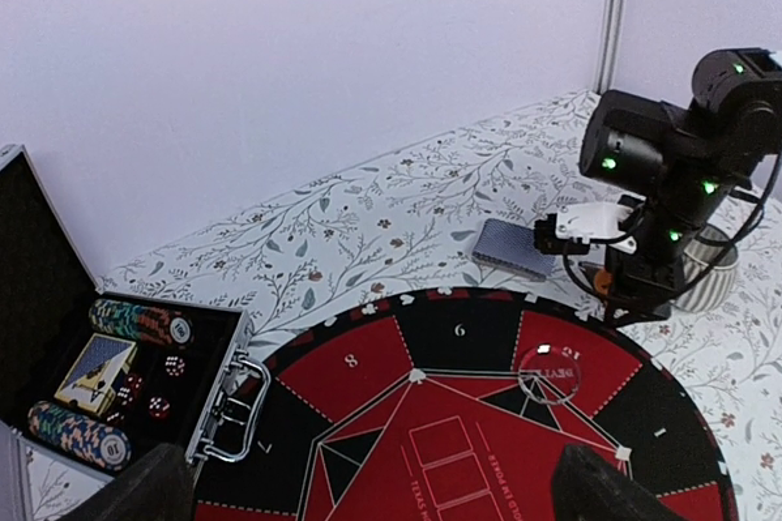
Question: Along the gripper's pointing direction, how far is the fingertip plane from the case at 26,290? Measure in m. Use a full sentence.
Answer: Looking down the gripper's axis, the fingertips are behind the case at 26,290 by 0.243 metres.

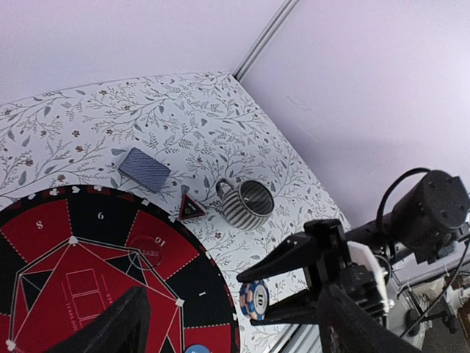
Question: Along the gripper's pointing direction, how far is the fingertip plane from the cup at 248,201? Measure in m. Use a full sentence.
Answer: Looking down the gripper's axis, the fingertips are behind the cup at 248,201 by 0.376 metres.

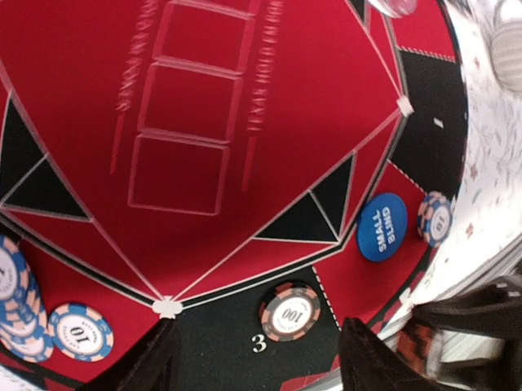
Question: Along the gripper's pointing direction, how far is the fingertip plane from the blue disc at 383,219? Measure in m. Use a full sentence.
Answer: Looking down the gripper's axis, the fingertips are behind the blue disc at 383,219 by 0.089 metres.

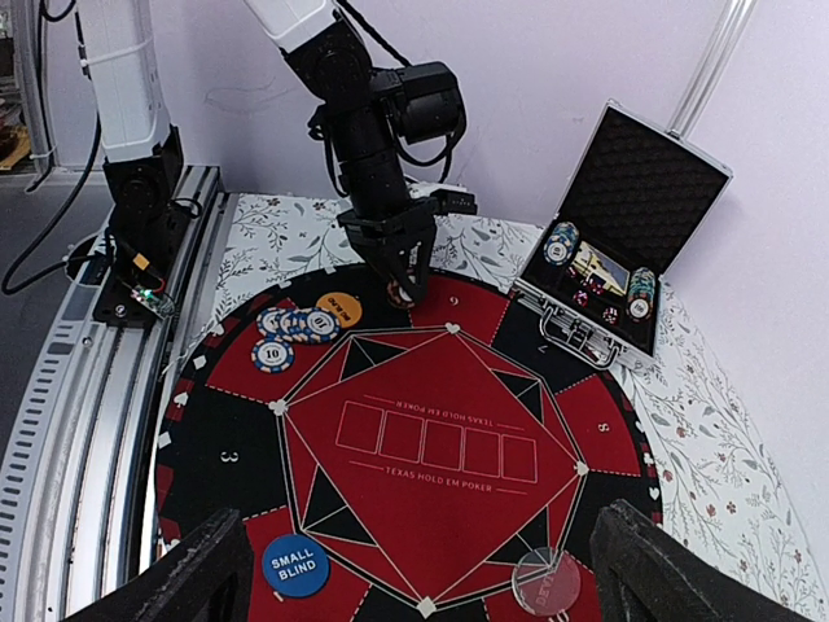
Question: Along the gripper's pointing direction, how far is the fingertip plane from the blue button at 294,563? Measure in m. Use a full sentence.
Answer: Looking down the gripper's axis, the fingertips are behind the blue button at 294,563 by 0.108 metres.

